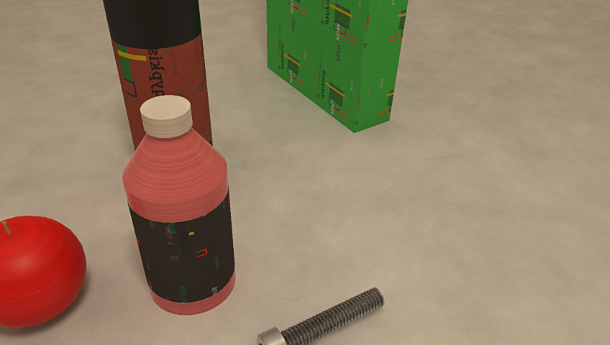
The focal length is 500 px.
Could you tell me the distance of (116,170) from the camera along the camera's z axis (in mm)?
515

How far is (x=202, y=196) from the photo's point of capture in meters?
0.316

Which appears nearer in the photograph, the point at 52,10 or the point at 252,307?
the point at 252,307

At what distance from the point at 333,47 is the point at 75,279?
361mm

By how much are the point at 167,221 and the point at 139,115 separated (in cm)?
15.8

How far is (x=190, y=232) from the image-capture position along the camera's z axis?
32.8 centimetres

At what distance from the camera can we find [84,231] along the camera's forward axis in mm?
444

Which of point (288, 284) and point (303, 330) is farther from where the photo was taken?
point (288, 284)

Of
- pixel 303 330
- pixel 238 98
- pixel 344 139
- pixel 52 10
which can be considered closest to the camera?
pixel 303 330

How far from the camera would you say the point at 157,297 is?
374mm

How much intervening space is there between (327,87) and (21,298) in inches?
15.53

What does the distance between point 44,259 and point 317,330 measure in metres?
0.192

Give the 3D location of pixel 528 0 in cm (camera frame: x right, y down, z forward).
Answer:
(44.7, -34.5, 99.6)

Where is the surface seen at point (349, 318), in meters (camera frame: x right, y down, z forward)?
(0.033, 0.106, 0.363)

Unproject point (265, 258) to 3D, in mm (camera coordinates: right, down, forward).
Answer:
(-33, 73, 425)

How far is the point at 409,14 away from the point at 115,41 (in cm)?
64.0

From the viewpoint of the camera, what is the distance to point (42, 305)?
0.335 m

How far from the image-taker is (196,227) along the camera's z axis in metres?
0.327

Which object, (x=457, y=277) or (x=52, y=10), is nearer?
(x=457, y=277)

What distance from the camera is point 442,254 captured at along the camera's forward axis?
0.436 meters

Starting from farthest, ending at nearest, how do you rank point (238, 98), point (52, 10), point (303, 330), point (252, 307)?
1. point (52, 10)
2. point (238, 98)
3. point (252, 307)
4. point (303, 330)

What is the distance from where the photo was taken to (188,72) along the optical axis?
16.76 inches

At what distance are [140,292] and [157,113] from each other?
0.165m
